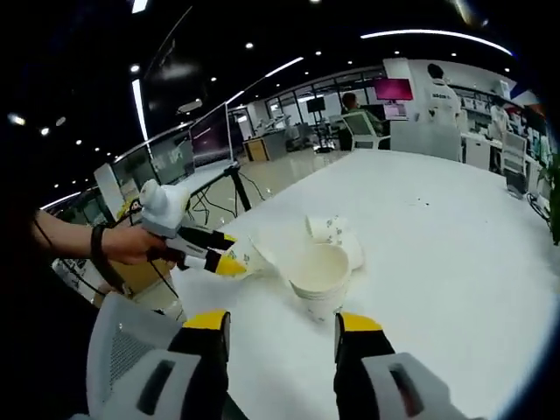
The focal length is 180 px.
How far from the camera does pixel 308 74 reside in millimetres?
3956

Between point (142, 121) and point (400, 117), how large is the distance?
5641 millimetres

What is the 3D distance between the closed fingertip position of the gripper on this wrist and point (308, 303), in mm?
89

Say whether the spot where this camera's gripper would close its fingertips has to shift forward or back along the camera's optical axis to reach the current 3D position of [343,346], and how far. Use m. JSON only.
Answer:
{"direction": "back", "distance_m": 0.062}

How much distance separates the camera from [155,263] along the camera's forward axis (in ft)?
5.14

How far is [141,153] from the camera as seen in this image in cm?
410.4

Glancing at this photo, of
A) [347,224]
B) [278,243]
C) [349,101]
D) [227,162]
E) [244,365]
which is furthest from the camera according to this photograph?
[349,101]

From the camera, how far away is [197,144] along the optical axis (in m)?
0.75

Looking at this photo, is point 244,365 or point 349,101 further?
point 349,101

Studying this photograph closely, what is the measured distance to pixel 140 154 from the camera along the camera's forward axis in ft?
13.44

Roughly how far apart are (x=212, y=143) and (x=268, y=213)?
38.7 centimetres

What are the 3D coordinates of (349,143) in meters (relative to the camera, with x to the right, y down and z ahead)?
(1.448, -1.724, 3.419)

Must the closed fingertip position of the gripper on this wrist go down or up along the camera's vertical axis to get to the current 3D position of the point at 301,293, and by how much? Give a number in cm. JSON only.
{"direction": "down", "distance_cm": 2.1}

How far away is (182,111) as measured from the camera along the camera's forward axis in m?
3.96

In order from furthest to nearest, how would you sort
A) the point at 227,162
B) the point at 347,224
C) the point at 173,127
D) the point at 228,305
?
the point at 173,127, the point at 227,162, the point at 347,224, the point at 228,305

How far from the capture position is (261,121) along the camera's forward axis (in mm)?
4892

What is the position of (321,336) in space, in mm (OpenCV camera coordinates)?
(58, 158, 223)

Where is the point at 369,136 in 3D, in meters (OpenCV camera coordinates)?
(0.965, -0.956, 1.670)

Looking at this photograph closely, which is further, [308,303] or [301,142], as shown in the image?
[301,142]

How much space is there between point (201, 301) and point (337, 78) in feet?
18.35

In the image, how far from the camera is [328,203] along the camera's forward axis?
542 millimetres

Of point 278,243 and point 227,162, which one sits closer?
point 278,243

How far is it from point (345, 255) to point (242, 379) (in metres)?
0.22

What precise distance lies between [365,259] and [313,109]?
394.7 cm

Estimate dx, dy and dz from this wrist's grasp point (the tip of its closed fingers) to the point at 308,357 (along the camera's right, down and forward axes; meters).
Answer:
(0.026, 0.123, 0.072)

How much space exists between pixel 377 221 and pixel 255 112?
6106 millimetres

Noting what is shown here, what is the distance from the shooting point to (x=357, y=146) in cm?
193.6
